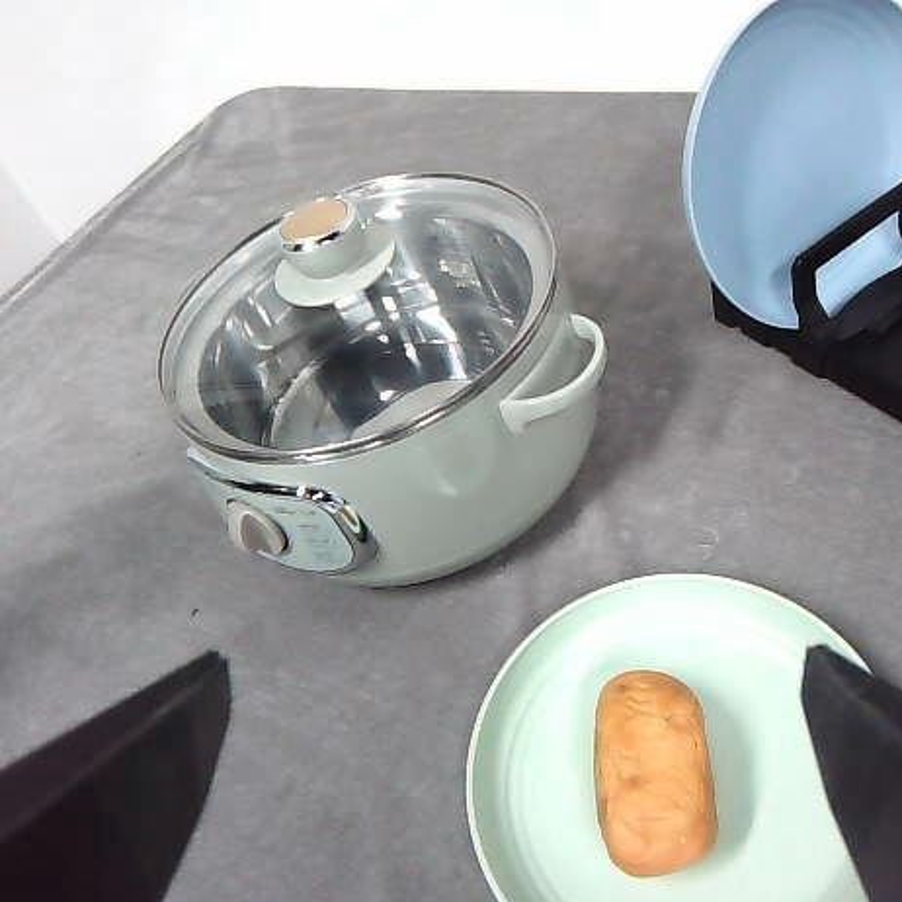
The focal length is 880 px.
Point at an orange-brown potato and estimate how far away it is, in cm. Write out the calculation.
Position in the image: (655, 772)
Edge pixels: (642, 671), (663, 873)
Span in the image = √((663 − 642)² + (873 − 671)²) = 203 px
True span ≈ 8.5 cm
Distance = focal length × true span / span in the image = 880 × 8.5 / 203 = 36.8 cm
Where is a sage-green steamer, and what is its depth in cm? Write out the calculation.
Position in the image: (461, 489)
Edge pixels: (201, 477), (566, 295)
Span in the image = √((566 − 201)² + (477 − 295)²) = 408 px
True span ≈ 21.9 cm
Distance = focal length × true span / span in the image = 880 × 21.9 / 408 = 47.2 cm
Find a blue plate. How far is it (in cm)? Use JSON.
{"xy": [813, 157], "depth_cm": 56.1}
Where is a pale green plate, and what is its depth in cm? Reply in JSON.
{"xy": [539, 764], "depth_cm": 44.1}
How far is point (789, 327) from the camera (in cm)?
56.0
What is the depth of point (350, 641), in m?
0.524
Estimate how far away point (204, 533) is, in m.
0.612
